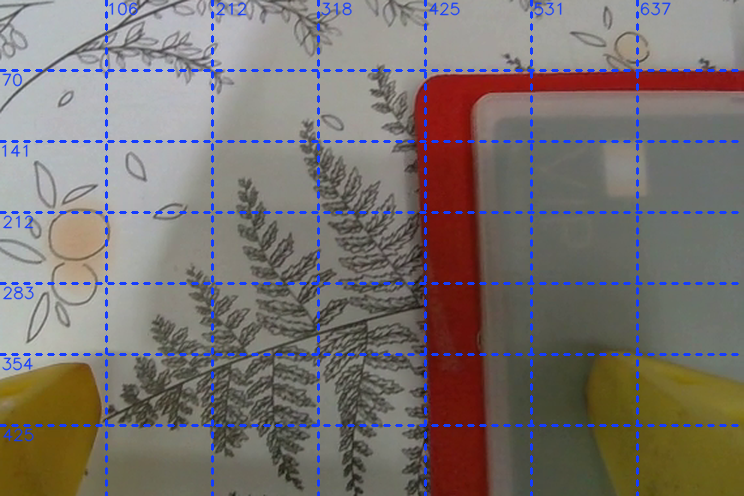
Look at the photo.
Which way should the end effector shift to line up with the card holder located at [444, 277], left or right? right
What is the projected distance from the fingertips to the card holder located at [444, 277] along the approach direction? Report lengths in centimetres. 1.6 cm
